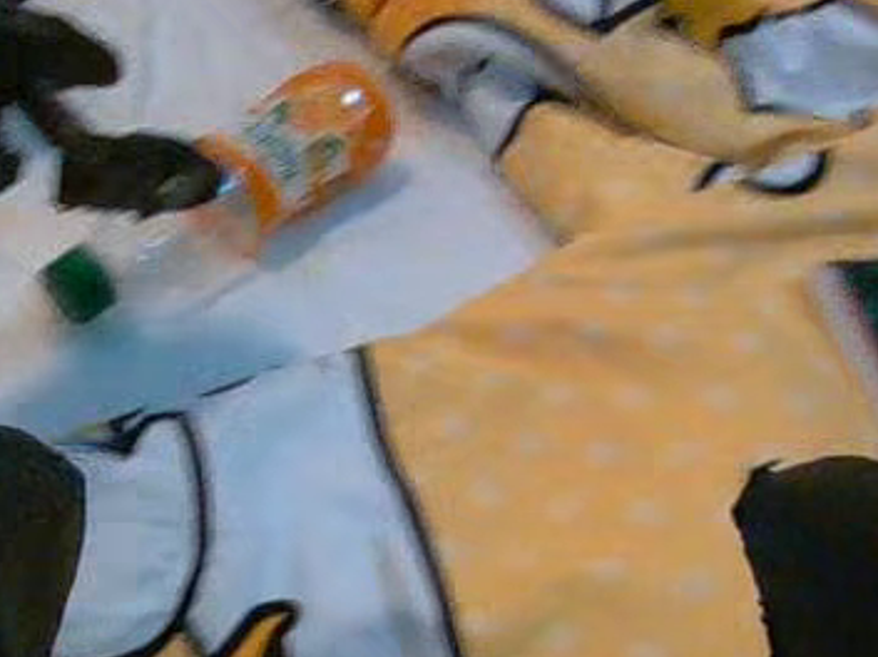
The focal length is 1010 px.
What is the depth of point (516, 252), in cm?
44.9
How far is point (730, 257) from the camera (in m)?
0.381
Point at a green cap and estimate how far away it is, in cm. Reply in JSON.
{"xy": [78, 284], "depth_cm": 40.7}
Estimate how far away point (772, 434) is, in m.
0.334
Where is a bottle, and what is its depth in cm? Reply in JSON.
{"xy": [317, 135], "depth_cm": 44.4}
